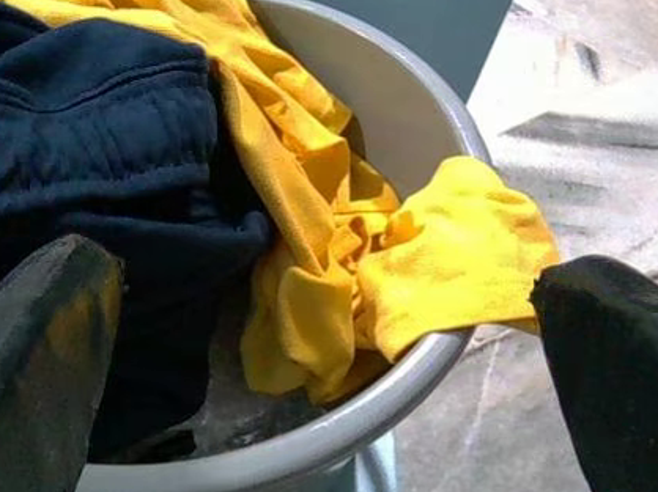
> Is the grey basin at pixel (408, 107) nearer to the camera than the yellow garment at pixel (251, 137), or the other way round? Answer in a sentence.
Between the yellow garment at pixel (251, 137) and the grey basin at pixel (408, 107), the one closer to the camera is the yellow garment.
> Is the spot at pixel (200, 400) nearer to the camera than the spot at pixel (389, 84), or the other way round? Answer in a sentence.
Between the spot at pixel (389, 84) and the spot at pixel (200, 400), the one closer to the camera is the spot at pixel (200, 400).
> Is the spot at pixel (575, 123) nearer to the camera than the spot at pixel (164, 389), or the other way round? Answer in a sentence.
Between the spot at pixel (164, 389) and the spot at pixel (575, 123), the one closer to the camera is the spot at pixel (164, 389).
